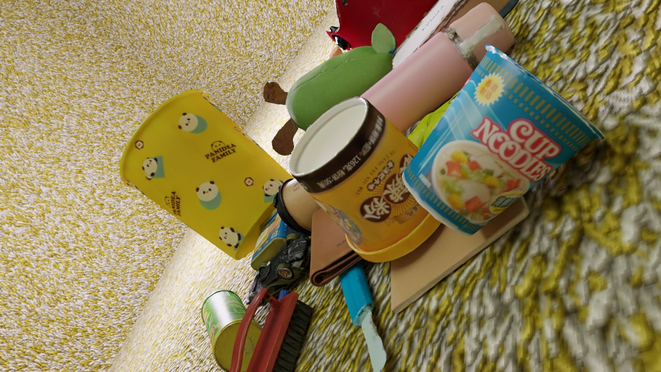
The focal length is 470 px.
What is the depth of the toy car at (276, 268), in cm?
70.1
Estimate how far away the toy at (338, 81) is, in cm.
76.0
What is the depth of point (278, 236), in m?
0.740
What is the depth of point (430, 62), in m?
0.491
